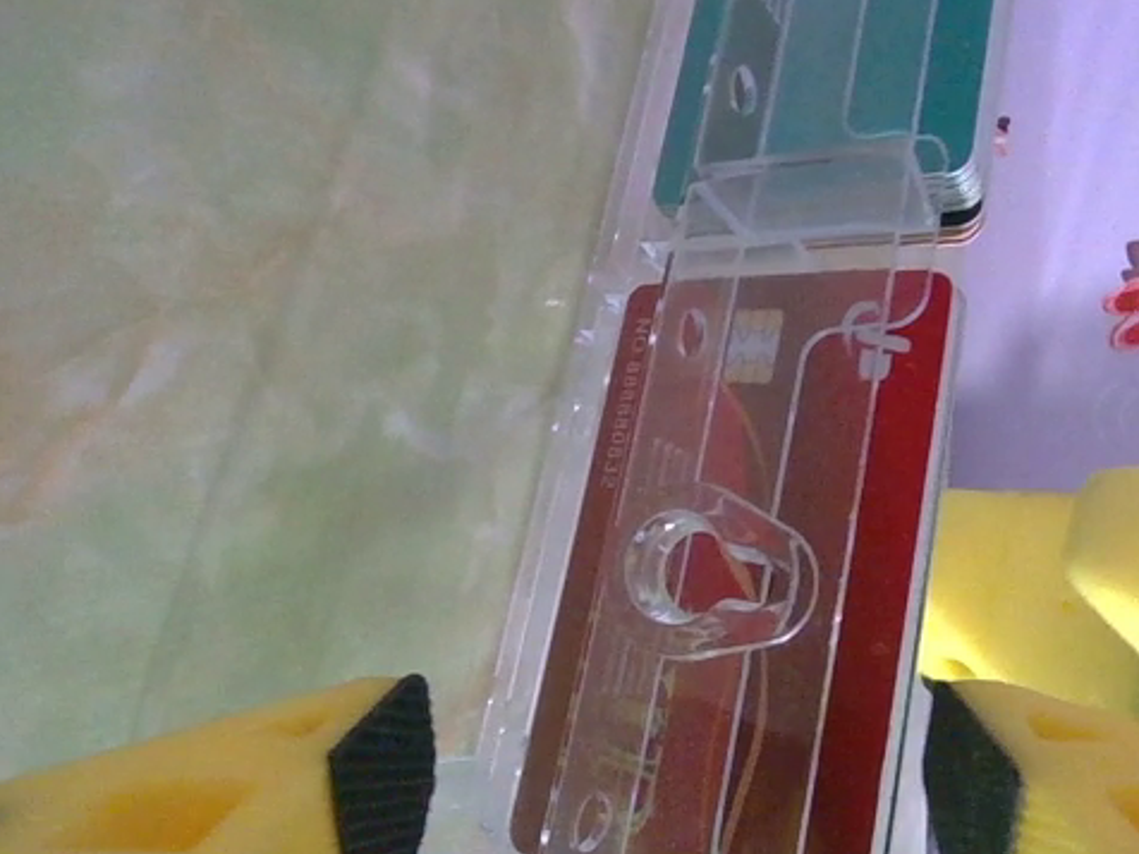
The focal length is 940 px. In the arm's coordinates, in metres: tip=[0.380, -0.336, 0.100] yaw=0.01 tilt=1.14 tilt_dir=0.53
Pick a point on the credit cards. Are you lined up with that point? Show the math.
Credit cards: pixel (833, 520)
Going straight down, the gripper lands at: (171, 562)
Error right in the image ~ 0.025 m
Error up in the image ~ 0.011 m
Image right, in the arm's axes = (cos(yaw), sin(yaw)) = (cos(0.01), sin(0.01)) = (1.000, 0.010)
Image up, in the arm's axes = (-sin(yaw), cos(yaw)) = (-0.010, 1.000)
Move = error right * image right + error up * image up = 0.025 * (1.000, 0.010) + 0.011 * (-0.010, 1.000) = (0.025, 0.011) m
Goal = tip + move = (0.380, -0.336) + (0.025, 0.011) = (0.405, -0.325) m
Distance to move = sqrt(0.025**2 + 0.011**2) = 0.027 m
Lined up (within 0.02 m)? 0.027 >= 0.02, so no
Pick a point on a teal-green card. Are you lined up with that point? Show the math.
Teal-green card: pixel (857, 17)
Going straight down, the gripper lands at: (171, 562)
Error right in the image ~ 0.044 m
Error up in the image ~ 0.078 m
Image right, in the arm's axes = (cos(yaw), sin(yaw)) = (cos(0.01), sin(0.01)) = (1.000, 0.010)
Image up, in the arm's axes = (-sin(yaw), cos(yaw)) = (-0.010, 1.000)
Move = error right * image right + error up * image up = 0.044 * (1.000, 0.010) + 0.078 * (-0.010, 1.000) = (0.043, 0.078) m
Goal = tip + move = (0.380, -0.336) + (0.043, 0.078) = (0.423, -0.258) m
Distance to move = sqrt(0.043**2 + 0.078**2) = 0.089 m
Lined up (within 0.02 m)? 0.089 >= 0.02, so no
